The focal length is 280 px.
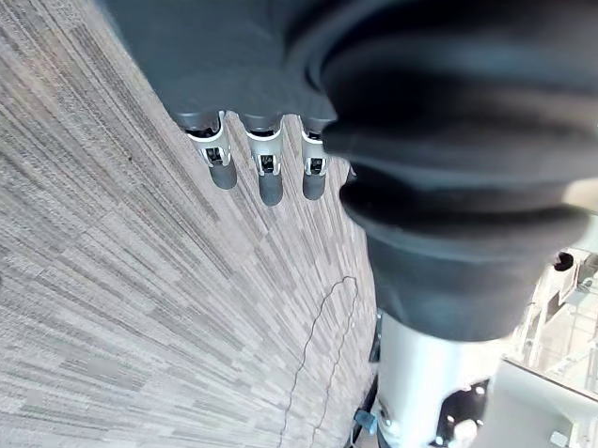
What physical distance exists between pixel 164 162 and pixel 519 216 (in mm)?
745

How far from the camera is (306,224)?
4.233 feet

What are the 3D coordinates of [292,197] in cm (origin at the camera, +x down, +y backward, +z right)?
(-10.4, -115.3, -2.4)

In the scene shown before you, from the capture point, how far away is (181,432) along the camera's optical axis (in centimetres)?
101.2

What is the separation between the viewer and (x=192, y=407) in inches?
40.12

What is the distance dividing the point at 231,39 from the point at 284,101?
0.89 inches

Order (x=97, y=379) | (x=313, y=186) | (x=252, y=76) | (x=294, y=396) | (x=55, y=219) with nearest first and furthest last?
(x=252, y=76), (x=313, y=186), (x=55, y=219), (x=97, y=379), (x=294, y=396)

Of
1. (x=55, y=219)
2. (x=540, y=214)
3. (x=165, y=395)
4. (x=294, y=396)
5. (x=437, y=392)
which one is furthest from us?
(x=294, y=396)

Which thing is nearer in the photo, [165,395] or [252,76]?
[252,76]

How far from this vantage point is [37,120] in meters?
0.498

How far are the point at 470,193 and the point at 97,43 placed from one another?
69.7cm

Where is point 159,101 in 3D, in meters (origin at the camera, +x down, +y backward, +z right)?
(-0.267, -0.645, -0.306)

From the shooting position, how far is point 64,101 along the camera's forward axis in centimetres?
52.1

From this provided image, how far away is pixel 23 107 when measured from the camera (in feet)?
1.574

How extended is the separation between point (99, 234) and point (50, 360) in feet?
0.960

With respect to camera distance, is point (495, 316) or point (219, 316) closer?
point (495, 316)

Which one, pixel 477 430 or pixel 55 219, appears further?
pixel 55 219

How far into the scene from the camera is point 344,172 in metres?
1.440

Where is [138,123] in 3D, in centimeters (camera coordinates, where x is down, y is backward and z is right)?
(-21.4, -62.7, -34.2)

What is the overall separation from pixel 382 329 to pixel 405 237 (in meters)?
0.067

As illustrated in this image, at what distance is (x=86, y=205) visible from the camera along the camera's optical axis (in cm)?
59.2

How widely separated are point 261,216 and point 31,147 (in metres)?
0.630

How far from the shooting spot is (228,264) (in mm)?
965
